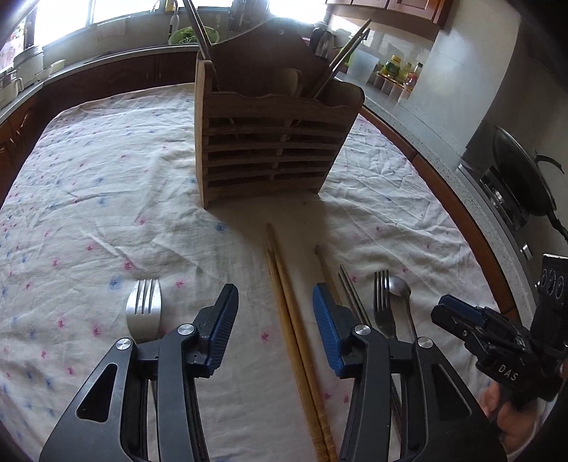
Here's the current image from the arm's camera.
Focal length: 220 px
the point at (111,135) depth (from camera): 0.252 meters
range to the point at (397,269): 0.218 meters
range to the point at (309,132): 0.180 meters
est. distance the point at (397,269) to the point at (377,125): 0.515 meters
the point at (297,375) distance from lens: 0.136 meters
viewer distance to the point at (377,125): 0.545 meters
